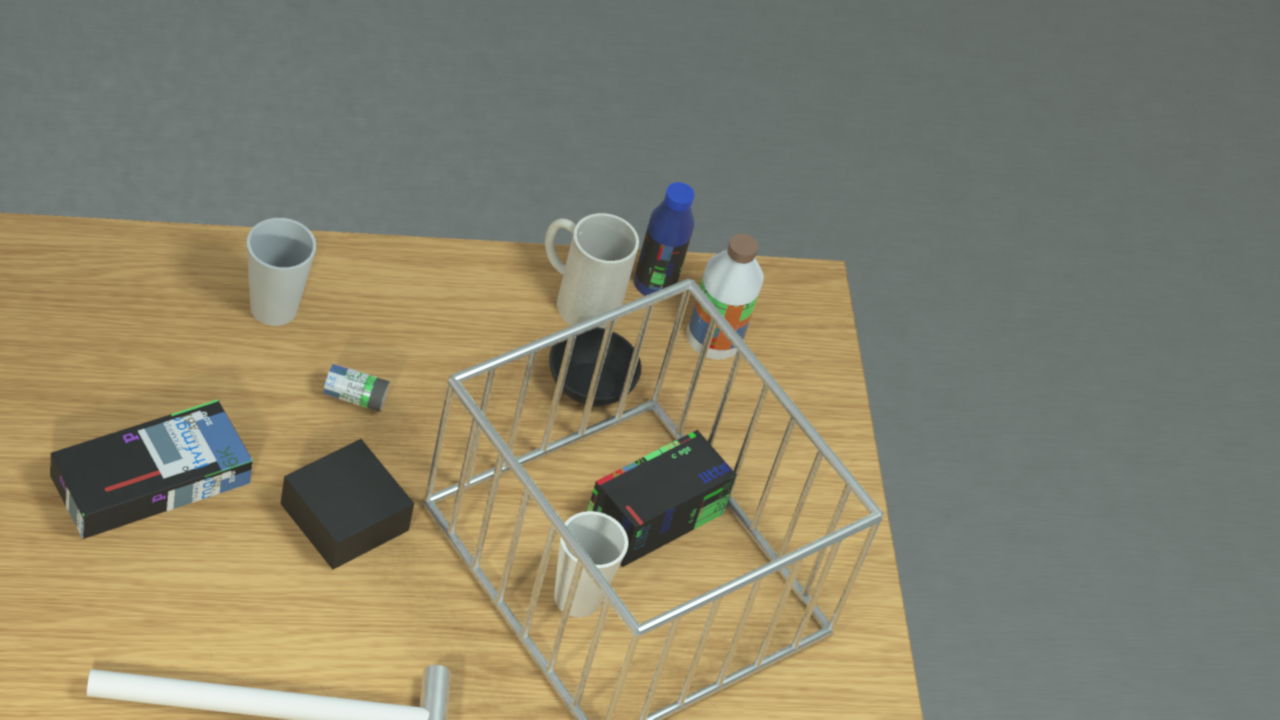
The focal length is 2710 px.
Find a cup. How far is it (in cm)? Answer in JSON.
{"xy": [602, 550], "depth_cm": 264.0}
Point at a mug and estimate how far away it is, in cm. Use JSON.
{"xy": [593, 265], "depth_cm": 280.7}
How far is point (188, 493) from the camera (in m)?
2.639
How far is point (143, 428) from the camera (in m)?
2.652
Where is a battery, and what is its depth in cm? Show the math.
Position in the image: (356, 387)
Edge pixels: (326, 378), (386, 397)
Span in pixels = sqrt((386 - 326)**2 + (397 - 378)**2) = 63 px
True span ~ 6.4 cm
Distance = focal length * true span / span in pixels = 2710 * 6.4 / 63 = 275.3 cm
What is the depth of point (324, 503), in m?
2.625
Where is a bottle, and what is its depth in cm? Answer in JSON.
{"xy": [729, 294], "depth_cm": 281.4}
